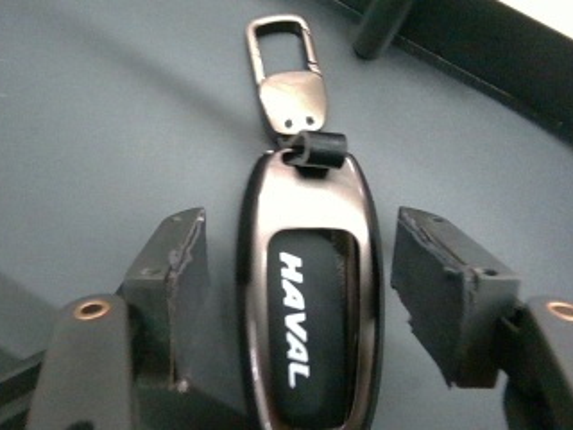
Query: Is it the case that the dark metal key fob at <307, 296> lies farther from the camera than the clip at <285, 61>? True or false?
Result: false
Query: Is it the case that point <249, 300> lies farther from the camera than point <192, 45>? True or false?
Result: false
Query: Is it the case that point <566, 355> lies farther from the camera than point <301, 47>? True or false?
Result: false
